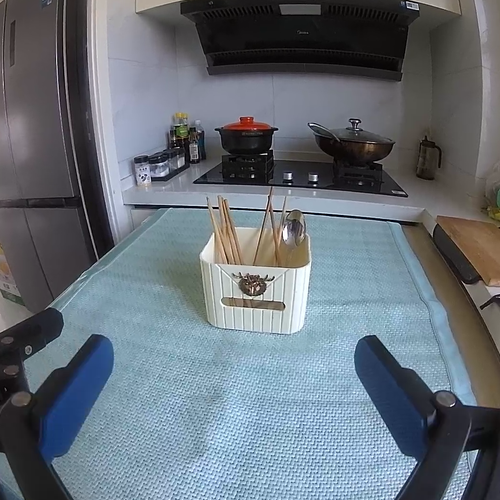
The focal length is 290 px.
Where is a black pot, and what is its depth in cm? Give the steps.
Location: (246, 142)
Endpoints: (221, 141), (272, 140)
Span in the image = √((272 - 221)² + (141 - 140)²) = 51 px
Real span ≈ 19.9 cm
Distance from the camera = focal length · real span / span in the image = 290 · 19.9 / 51 = 113.2 cm
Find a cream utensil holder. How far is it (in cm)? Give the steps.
Location: (265, 297)
Endpoints: (202, 275), (308, 284)
Span in the image = √((308 - 202)² + (284 - 275)²) = 106 px
Real span ≈ 15.5 cm
Distance from the camera = focal length · real span / span in the image = 290 · 15.5 / 106 = 42.4 cm
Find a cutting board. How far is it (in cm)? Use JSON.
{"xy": [484, 245], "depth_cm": 49.5}
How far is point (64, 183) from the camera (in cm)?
99.5
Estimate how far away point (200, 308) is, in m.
0.520
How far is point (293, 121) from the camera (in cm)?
128.4
